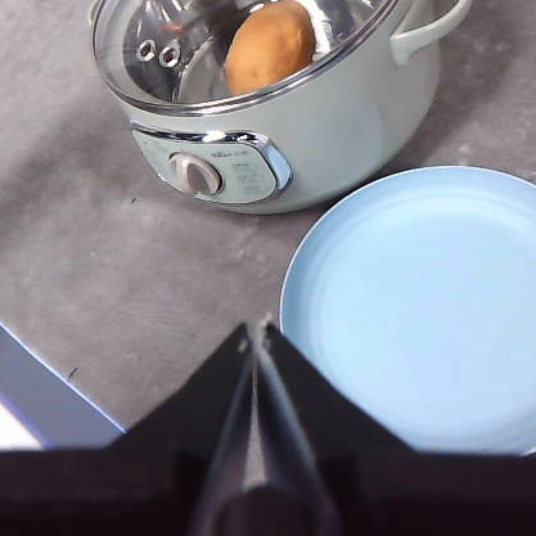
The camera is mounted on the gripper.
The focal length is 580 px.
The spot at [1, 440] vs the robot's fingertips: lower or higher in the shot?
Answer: lower
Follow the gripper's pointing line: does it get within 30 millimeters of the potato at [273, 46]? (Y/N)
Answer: N
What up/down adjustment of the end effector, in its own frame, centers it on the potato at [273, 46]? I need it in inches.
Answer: up 1.6 inches
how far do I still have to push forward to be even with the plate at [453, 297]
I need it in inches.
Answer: 8.6 inches
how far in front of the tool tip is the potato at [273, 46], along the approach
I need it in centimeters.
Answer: 32.0 centimeters
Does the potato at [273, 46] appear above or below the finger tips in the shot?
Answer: above
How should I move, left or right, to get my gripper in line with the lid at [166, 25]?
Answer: left
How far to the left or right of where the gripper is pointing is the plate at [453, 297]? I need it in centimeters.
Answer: right 12.9 centimeters
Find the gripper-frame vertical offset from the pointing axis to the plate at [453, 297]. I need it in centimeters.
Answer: down 10.7 centimeters
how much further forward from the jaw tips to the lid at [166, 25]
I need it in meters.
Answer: 0.379 meters
